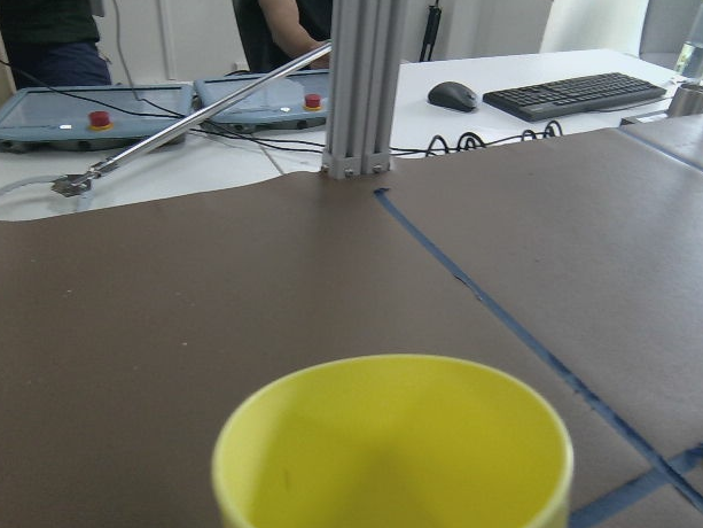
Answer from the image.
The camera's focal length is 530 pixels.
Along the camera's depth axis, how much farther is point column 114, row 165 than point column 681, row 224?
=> Point column 114, row 165 sits 200 mm further back.
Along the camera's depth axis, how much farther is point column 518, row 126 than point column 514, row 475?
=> Point column 518, row 126 sits 867 mm further back.
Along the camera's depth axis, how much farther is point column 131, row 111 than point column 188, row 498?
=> Point column 131, row 111 sits 624 mm further back.
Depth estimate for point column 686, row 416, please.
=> Point column 686, row 416 sits about 322 mm away.
